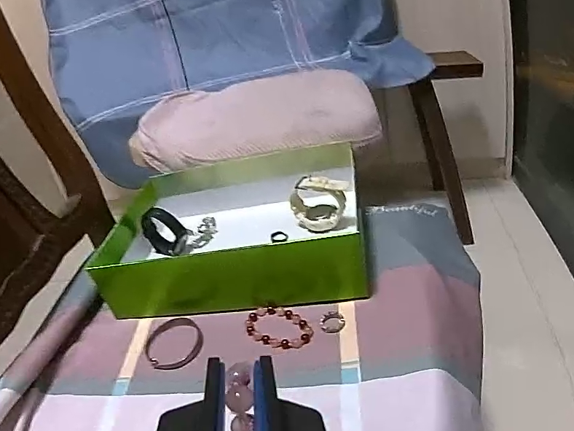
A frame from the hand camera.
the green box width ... 30 centimeters
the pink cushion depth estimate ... 66 centimeters
